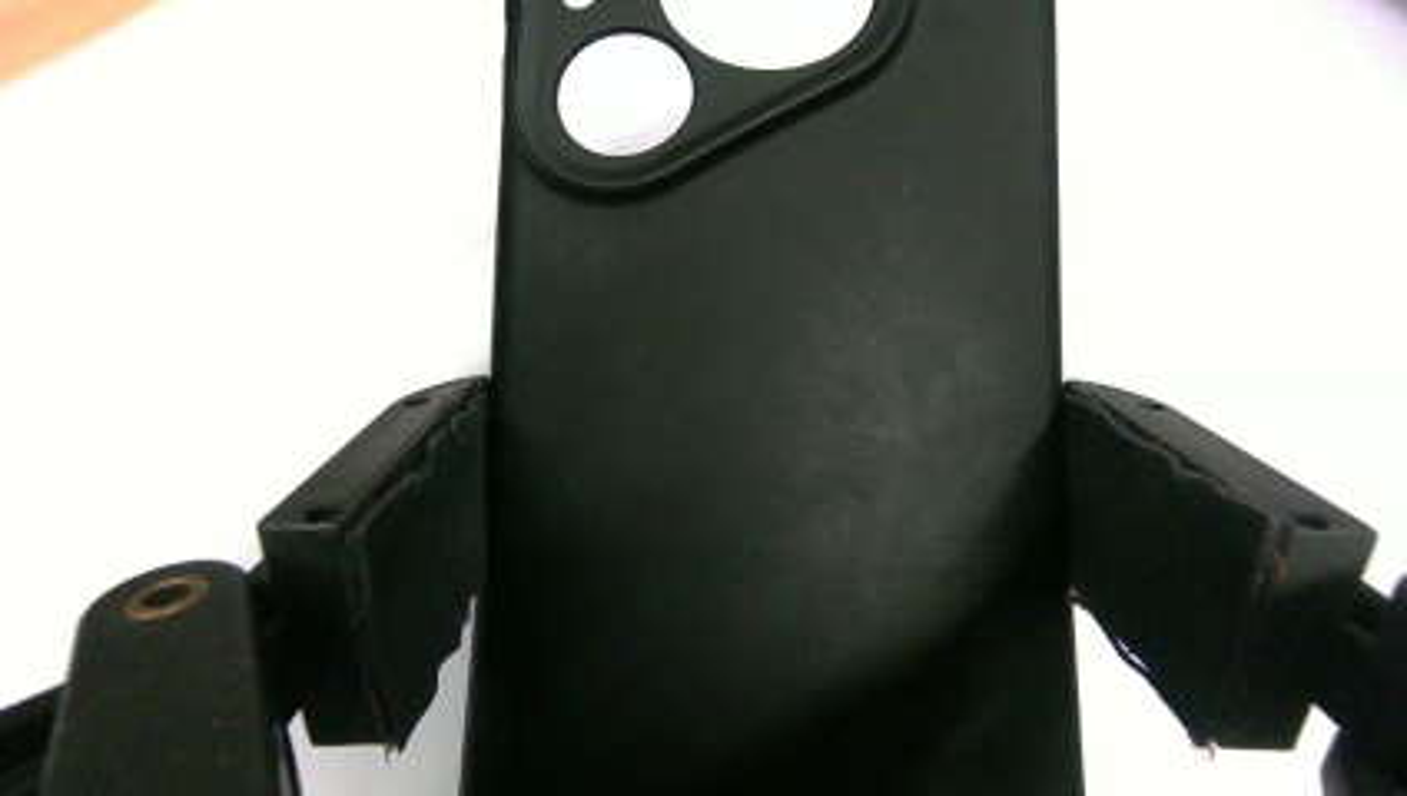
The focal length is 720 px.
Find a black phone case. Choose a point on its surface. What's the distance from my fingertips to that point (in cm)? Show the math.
Where the fingertips would meet: pixel (764, 446), depth ~ 11.4 cm
Black phone case: pixel (774, 608), depth ~ 8.4 cm
Ahead = object depth - fingertip depth = 8.4 - 11.4 = -3.0 cm
Right of the fingertips ~ -0.1 cm
Down from the fingertips ~ 1.7 cm
Straight-line distance = sqrt(ahead**2 + right**2 + down**2) = sqrt((-3.0)**2 + (-0.1)**2 + 1.7**2) = 3.4 cm
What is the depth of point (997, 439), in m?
0.084
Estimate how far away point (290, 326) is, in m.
0.177
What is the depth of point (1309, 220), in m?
0.191
